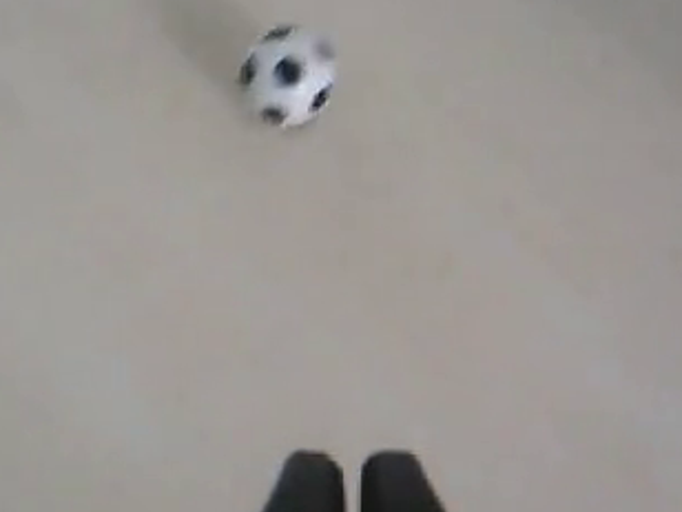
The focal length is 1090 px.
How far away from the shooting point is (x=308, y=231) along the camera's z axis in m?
0.41

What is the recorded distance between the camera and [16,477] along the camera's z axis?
1.141ft

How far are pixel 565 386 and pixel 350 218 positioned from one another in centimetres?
10.2

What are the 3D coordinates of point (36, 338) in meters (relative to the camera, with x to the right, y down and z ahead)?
(-0.103, 0.028, 0.374)

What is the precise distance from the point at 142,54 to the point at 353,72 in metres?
0.09

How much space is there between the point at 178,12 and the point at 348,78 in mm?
79

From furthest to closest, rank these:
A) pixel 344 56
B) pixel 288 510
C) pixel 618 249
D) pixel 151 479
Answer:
1. pixel 344 56
2. pixel 618 249
3. pixel 151 479
4. pixel 288 510

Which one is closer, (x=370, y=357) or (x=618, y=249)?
(x=370, y=357)

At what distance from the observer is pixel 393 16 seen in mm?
477

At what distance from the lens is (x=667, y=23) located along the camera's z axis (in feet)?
1.62

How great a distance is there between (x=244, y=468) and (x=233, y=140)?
136 millimetres

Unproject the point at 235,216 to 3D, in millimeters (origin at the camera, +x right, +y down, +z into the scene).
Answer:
(-40, -15, 411)

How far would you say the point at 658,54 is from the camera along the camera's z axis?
18.97 inches

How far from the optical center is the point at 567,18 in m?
0.49

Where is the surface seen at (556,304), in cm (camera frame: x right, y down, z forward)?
(8.0, 1.8, 40.4)

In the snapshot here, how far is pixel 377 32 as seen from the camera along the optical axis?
0.47m

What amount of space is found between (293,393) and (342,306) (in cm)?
3.9

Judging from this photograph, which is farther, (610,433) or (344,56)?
(344,56)

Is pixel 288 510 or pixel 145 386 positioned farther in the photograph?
pixel 145 386

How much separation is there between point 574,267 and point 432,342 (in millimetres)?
67

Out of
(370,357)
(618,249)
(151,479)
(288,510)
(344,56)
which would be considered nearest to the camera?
(288,510)

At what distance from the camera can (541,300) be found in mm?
404

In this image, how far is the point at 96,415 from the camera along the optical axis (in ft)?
1.19
